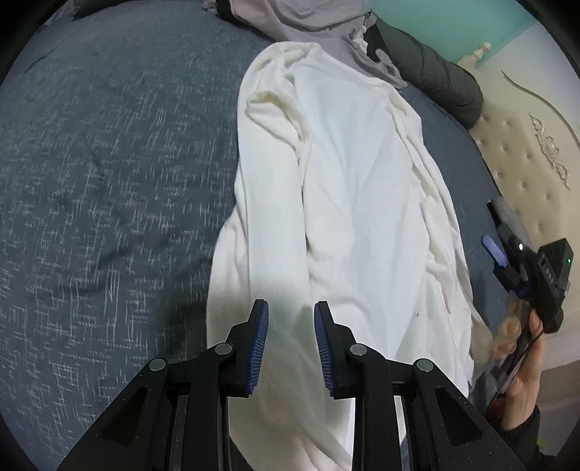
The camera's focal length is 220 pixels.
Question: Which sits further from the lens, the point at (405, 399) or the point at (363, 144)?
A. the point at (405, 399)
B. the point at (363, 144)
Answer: B

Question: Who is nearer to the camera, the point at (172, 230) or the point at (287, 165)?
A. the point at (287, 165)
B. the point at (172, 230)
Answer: B

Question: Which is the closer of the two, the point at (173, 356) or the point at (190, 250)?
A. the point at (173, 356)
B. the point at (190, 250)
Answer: A

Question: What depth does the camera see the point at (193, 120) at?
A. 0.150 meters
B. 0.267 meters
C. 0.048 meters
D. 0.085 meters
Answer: A

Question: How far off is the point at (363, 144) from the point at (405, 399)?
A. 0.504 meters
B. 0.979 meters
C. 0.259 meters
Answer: C

